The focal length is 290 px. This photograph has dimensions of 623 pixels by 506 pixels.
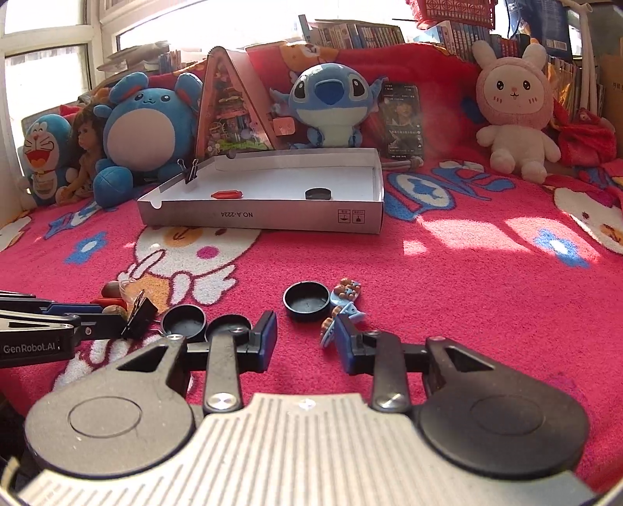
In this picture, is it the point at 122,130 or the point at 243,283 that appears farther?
the point at 122,130

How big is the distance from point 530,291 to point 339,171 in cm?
34.0

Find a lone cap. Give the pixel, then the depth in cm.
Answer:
[307,301], 20.9 cm

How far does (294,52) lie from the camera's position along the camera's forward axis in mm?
499

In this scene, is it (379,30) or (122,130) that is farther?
(379,30)

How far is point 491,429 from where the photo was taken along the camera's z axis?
0.041m

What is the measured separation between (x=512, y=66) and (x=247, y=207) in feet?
1.755

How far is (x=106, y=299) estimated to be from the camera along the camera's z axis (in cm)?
20.0

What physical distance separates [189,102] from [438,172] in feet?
1.590

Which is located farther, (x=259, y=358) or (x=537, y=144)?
(x=537, y=144)

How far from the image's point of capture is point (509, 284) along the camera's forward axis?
19.9 centimetres

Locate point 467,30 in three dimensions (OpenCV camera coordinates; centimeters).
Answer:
(35.3, -48.4, 43.2)

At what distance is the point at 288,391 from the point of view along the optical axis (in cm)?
14.9

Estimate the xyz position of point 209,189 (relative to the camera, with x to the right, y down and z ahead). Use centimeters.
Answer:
(-15.7, -9.4, 43.7)

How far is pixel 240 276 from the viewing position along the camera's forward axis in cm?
24.5

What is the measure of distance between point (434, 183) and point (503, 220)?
4.92 inches

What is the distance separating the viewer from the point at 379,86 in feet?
1.613

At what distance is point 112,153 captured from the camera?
18.10 inches

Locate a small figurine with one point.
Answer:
(345, 308)
